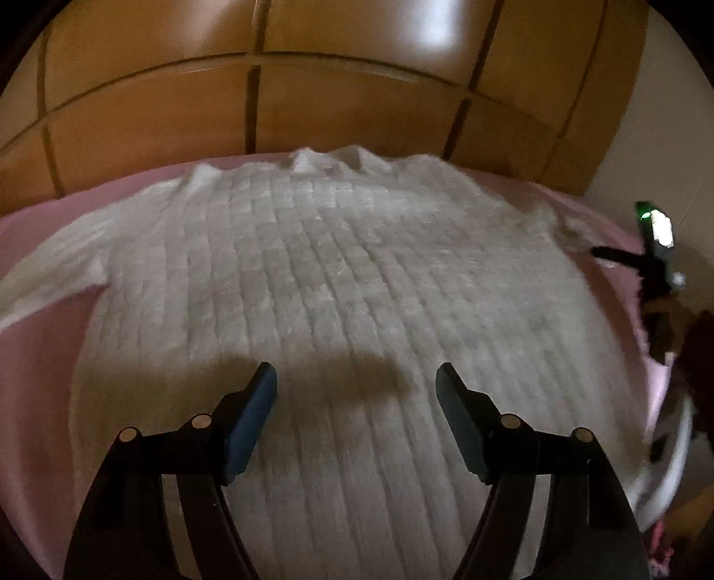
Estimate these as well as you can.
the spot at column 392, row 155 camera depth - 48 cm
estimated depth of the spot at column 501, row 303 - 19 cm
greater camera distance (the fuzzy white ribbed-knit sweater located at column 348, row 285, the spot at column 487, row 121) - the spot at column 487, row 121
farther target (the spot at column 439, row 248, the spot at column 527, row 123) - the spot at column 527, row 123
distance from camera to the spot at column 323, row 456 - 11 cm
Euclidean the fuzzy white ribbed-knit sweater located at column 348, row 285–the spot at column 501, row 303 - 12 cm
